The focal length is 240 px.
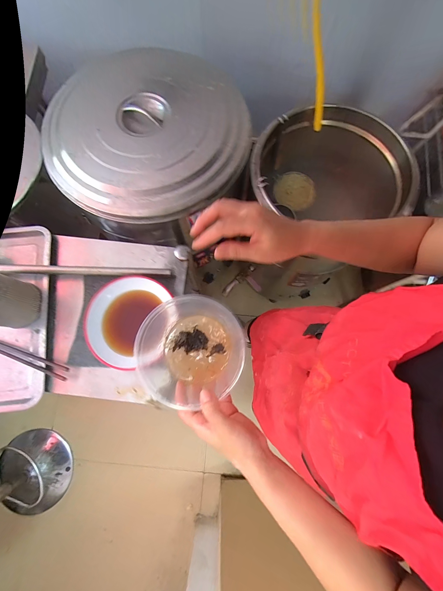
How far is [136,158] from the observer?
1.882 ft

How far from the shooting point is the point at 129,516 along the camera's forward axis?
3.786 feet

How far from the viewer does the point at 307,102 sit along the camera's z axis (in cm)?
101.8

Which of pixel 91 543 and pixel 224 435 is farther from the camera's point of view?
pixel 91 543

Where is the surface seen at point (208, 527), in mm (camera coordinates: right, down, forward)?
(-57, 1014, 1067)

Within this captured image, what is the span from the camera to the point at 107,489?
115.9 centimetres

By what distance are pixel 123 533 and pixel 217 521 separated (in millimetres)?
437

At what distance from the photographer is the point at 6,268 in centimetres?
56.1

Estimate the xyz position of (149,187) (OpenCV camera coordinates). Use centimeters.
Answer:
(-16.8, -24.9, 56.4)

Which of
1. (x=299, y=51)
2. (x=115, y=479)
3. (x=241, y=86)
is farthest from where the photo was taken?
(x=115, y=479)

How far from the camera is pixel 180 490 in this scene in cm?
121.6

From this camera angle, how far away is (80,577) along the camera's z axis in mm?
1106

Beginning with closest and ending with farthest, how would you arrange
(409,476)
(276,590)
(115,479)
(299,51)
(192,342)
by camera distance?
(409,476) < (192,342) < (276,590) < (299,51) < (115,479)

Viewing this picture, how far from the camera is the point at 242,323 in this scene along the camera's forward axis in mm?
1331

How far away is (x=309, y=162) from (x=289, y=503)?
927mm

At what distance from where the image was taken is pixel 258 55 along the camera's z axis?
0.833m

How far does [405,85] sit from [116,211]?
112.1 cm

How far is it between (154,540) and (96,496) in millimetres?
346

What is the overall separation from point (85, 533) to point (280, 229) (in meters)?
1.595

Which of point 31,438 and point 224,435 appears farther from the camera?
point 31,438

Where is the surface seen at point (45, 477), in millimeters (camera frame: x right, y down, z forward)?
(-817, 843, 1130)

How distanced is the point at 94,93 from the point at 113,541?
5.583 ft

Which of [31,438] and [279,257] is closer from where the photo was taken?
[279,257]
